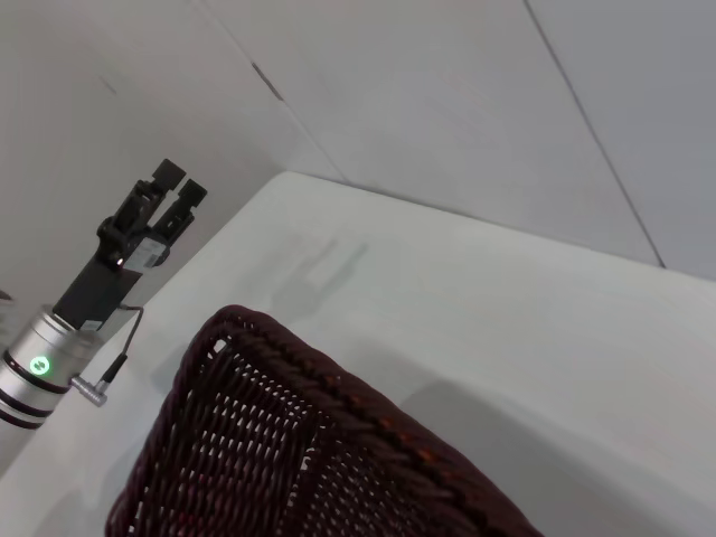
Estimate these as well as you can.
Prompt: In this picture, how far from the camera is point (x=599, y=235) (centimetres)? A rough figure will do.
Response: 44 cm.

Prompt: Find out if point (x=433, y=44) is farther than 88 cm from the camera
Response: No.

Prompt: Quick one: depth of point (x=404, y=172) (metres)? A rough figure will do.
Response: 0.59 m.

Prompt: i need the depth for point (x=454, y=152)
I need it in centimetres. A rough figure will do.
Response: 49 cm.

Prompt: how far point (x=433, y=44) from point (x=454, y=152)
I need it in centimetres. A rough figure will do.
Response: 11 cm.

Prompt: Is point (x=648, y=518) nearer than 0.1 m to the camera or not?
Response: No.

